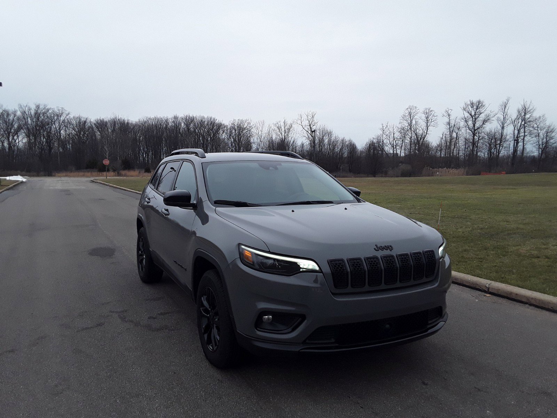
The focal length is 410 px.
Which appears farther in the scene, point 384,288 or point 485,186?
point 485,186

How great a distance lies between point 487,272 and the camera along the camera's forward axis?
6.27 metres

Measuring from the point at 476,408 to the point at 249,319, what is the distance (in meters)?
1.72

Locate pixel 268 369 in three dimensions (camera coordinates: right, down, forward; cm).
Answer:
(-8, 133, 338)

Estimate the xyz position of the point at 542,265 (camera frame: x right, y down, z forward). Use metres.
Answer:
(4.30, 0.93, 6.65)

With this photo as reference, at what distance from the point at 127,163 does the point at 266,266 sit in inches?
3072

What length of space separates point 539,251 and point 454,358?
5297 mm

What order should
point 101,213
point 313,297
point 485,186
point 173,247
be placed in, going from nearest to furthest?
point 313,297
point 173,247
point 101,213
point 485,186

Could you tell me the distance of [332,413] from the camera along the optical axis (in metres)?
2.79

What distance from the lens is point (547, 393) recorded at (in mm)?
3102

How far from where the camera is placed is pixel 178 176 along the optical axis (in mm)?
4969

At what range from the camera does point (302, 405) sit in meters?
2.88

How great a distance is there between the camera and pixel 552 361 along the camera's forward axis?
3627 millimetres

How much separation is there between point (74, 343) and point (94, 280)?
7.55ft

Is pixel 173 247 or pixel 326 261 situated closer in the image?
pixel 326 261

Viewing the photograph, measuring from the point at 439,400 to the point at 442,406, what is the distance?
7cm

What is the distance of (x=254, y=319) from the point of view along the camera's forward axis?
2.88m

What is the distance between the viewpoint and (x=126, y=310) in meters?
4.79

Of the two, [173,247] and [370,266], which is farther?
[173,247]

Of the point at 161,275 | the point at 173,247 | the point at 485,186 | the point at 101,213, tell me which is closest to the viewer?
the point at 173,247

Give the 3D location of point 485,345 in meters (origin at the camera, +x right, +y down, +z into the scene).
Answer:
(1.99, 1.31, 3.92)

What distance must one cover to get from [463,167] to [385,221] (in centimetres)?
8116

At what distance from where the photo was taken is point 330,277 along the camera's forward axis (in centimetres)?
279
